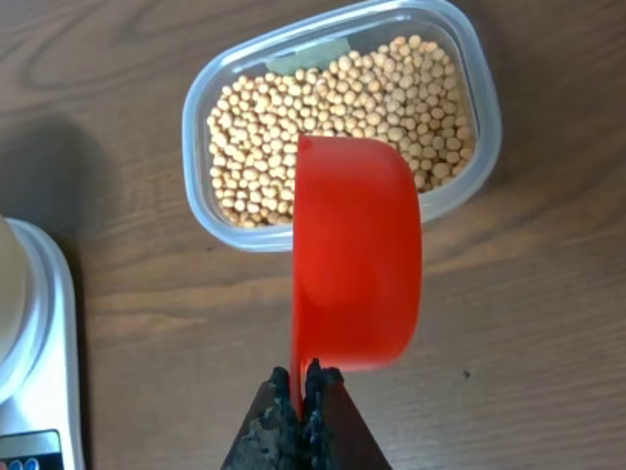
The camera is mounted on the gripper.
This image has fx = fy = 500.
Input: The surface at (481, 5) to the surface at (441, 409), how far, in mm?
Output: I'd say 246 millimetres.
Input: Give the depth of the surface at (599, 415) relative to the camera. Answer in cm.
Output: Around 25.4 centimetres.
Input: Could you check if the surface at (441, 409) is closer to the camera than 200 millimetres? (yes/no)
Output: No.
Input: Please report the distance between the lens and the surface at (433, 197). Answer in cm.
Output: About 22.6 centimetres from the camera.
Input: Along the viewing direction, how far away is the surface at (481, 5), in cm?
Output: The camera is 31.8 centimetres from the surface at (481, 5).
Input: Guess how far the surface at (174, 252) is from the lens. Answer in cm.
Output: It's roughly 34.5 centimetres from the lens.
